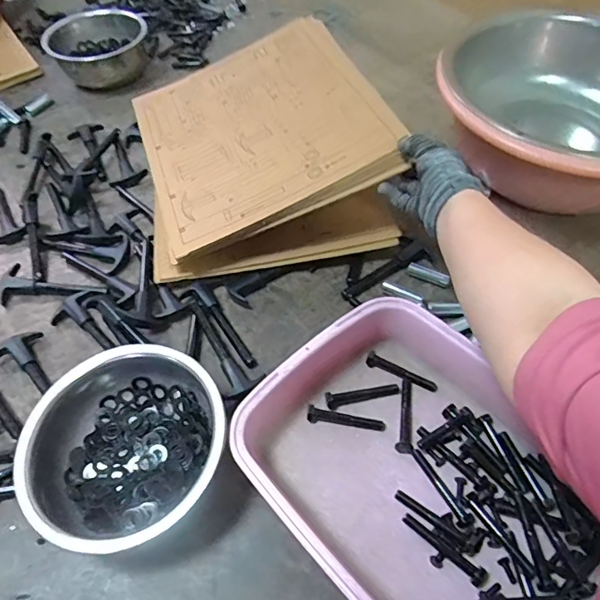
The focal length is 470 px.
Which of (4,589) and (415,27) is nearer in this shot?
(4,589)

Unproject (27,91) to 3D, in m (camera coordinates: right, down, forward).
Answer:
(-0.495, -0.378, 0.891)

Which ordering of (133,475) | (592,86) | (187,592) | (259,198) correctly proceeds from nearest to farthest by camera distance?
1. (187,592)
2. (133,475)
3. (259,198)
4. (592,86)

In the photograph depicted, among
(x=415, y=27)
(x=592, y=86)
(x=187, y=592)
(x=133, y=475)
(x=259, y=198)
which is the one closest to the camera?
(x=187, y=592)

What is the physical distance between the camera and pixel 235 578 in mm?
389

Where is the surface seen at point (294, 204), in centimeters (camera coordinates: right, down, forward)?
(-0.6, -10.9, 55.0)

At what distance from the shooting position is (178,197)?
1.986 ft

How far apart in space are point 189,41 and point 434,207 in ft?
2.484

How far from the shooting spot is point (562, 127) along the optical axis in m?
0.746

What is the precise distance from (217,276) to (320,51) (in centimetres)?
36.9

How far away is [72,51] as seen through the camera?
35.78 inches

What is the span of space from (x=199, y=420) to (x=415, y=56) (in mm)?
803

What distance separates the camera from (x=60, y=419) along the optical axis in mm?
439

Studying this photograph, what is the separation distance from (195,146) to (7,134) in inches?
14.40

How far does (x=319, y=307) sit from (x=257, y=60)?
43.1 centimetres

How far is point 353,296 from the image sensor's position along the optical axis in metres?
0.564

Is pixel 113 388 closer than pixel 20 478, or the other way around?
pixel 20 478

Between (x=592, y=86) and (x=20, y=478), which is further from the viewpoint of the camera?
(x=592, y=86)

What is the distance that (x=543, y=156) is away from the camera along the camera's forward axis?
1.732 ft

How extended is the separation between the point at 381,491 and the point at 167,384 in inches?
9.14

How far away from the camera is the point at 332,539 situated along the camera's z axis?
0.402 m

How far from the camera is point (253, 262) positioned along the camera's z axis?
1.918 ft

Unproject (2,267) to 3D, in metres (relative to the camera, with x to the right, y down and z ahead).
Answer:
(-0.379, -0.040, 0.612)
